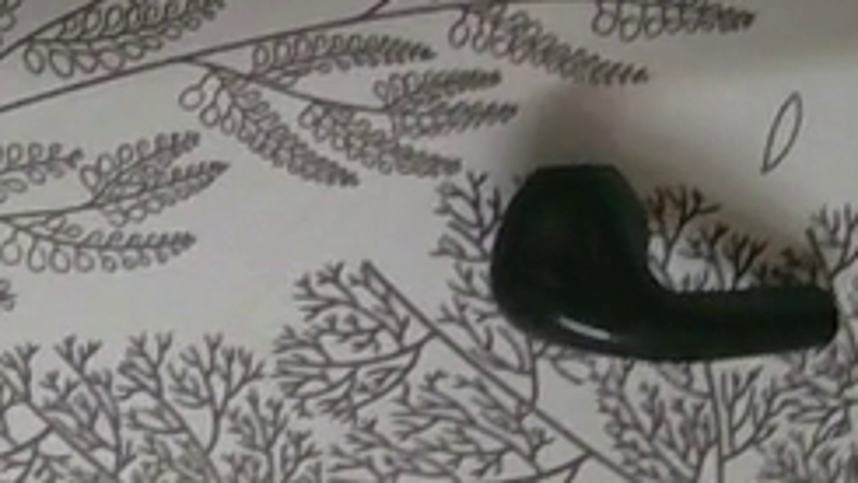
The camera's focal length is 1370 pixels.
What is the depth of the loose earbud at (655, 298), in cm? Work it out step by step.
True span ~ 2.5 cm
Edge pixels: (506, 213), (755, 355)
Span in pixels = sqrt((755 - 506)**2 + (355 - 213)**2) = 287 px
Distance from the camera = focal length * true span / span in pixels = 1370 * 2.5 / 287 = 11.9 cm
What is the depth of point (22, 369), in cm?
13.3
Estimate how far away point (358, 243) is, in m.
0.128
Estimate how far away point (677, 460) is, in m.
0.134
